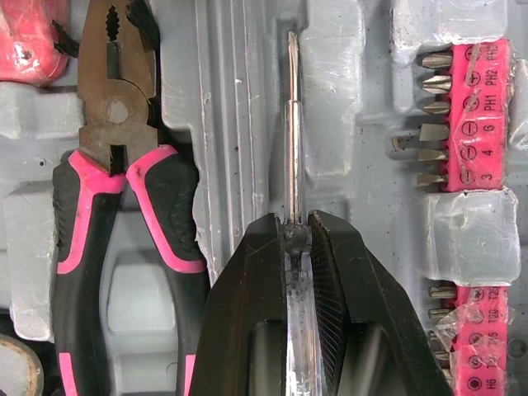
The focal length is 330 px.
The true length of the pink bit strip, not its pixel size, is five centimetres.
